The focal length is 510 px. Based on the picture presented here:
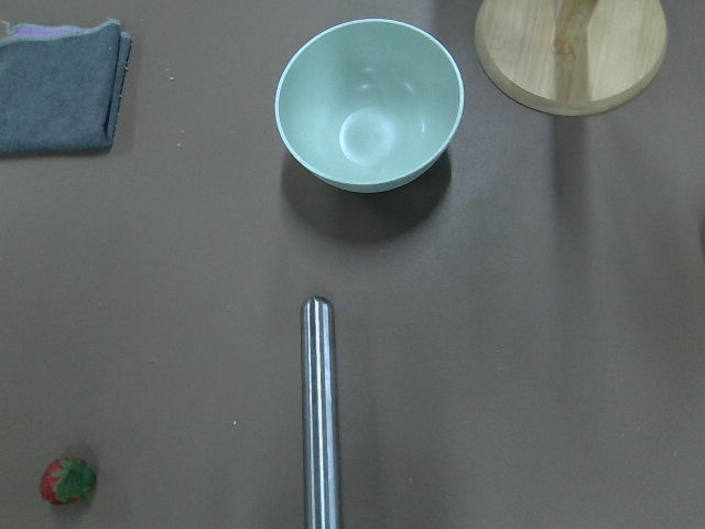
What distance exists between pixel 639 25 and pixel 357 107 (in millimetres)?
233

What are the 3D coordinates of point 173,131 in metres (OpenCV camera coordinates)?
(-0.155, -0.113, 0.437)

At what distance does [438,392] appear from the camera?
1.167ft

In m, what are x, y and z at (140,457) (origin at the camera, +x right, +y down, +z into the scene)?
(-0.154, 0.140, 0.366)

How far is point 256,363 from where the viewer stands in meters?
0.376

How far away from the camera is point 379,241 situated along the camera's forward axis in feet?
1.281

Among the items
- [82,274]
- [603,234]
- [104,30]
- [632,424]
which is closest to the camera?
[632,424]

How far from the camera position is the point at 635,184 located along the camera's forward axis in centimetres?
38.0

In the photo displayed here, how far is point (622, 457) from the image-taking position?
1.089ft

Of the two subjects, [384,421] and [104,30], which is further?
[104,30]

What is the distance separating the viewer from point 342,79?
403 mm

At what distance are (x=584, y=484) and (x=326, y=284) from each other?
22.0 centimetres

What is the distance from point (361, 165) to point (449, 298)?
0.124 m

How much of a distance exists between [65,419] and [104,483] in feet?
0.188

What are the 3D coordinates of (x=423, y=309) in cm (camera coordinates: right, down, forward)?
(5.1, 3.4, 37.3)

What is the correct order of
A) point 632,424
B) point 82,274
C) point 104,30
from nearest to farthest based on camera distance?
point 632,424
point 82,274
point 104,30

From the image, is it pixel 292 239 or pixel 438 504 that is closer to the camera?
pixel 438 504

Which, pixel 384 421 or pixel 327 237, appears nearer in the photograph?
pixel 384 421

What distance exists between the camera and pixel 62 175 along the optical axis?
0.438m

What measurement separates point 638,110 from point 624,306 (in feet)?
0.516

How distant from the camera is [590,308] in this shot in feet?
1.180

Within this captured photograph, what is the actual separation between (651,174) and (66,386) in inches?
18.49

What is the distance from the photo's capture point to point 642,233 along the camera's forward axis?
1.213 ft
